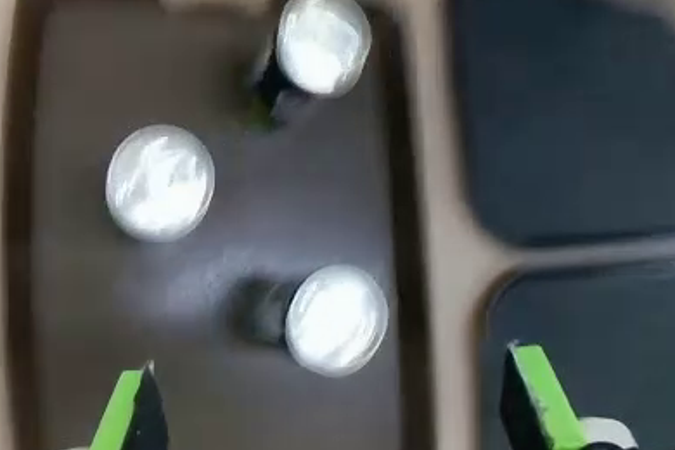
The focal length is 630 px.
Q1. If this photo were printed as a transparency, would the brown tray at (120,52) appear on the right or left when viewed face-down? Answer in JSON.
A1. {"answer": "right"}

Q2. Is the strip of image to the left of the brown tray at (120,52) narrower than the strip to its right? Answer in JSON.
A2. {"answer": "yes"}

